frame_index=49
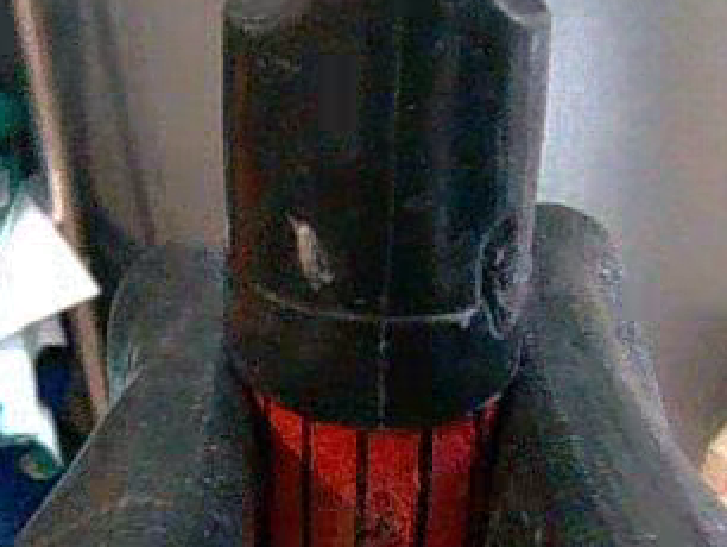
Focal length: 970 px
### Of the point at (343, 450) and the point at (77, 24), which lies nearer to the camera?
From the camera's viewpoint, the closer of the point at (343, 450) and the point at (77, 24) is the point at (343, 450).

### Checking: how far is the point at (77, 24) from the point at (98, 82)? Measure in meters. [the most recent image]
Taking depth into account, the point at (77, 24) and the point at (98, 82) are 0.044 m apart.

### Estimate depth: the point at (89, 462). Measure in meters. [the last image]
In camera coordinates, the point at (89, 462) has a depth of 0.065 m.

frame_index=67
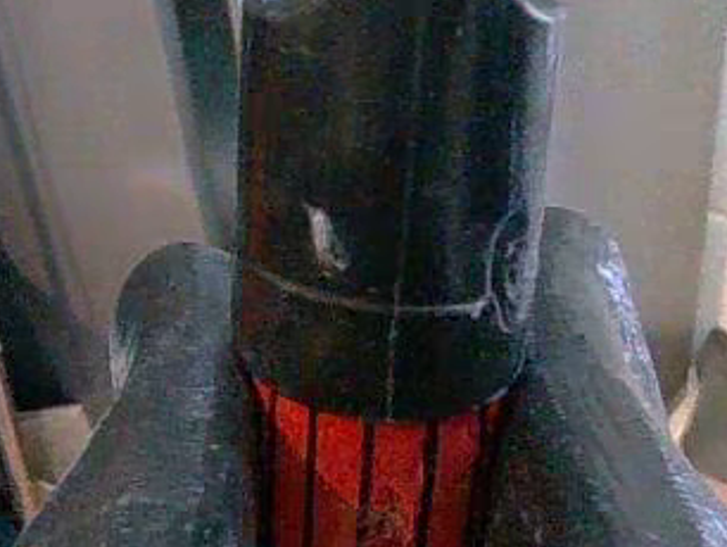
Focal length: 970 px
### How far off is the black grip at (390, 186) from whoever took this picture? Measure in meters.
Along the camera's viewing axis, the black grip at (390, 186) is 0.062 m out.

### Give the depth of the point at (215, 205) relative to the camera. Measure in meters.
Seen from the camera, the point at (215, 205) lies at a depth of 0.550 m.

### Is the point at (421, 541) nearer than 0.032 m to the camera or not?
No

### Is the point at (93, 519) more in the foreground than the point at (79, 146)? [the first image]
Yes

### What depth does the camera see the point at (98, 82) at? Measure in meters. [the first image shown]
The point at (98, 82) appears at a camera distance of 0.719 m.

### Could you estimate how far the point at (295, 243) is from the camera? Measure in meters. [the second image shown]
Seen from the camera, the point at (295, 243) lies at a depth of 0.066 m.

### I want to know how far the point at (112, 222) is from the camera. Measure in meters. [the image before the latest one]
The point at (112, 222) has a depth from the camera of 0.809 m.

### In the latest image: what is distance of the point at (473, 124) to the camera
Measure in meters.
From the lens, the point at (473, 124) is about 0.063 m away.

